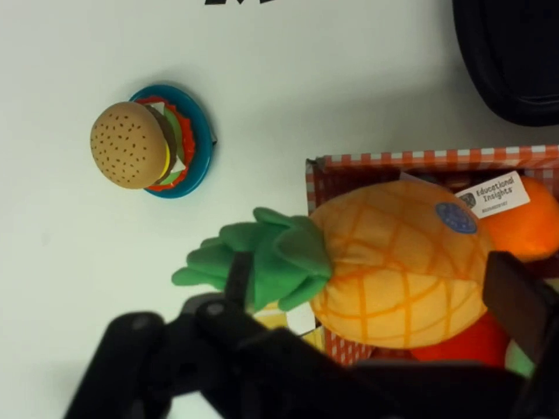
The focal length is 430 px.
> Imagine looking back at the camera from the far side of the scene. Would the pineapple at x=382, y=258 be on your left or right compared to the burger toy?
left
> If this image were projected onto a thin screen and watched from behind the screen, would the burger toy appear to the left or right of the pineapple?
right
> Would the pineapple need a longer hook than the burger toy to pull it in to the camera?
no
> If the arm drove the camera straight at either of the burger toy or the pineapple at the same speed, which would leave less time to stop before impact?
the pineapple
